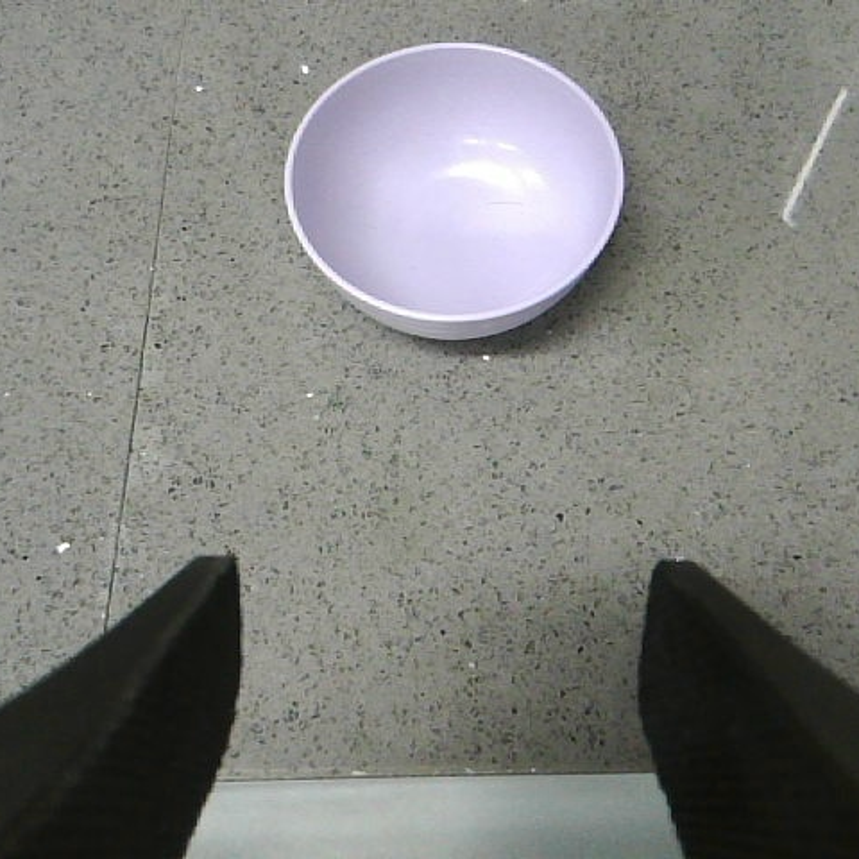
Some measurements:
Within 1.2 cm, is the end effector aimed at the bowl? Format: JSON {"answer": false}
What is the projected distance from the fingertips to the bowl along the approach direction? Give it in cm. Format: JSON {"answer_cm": 30.7}
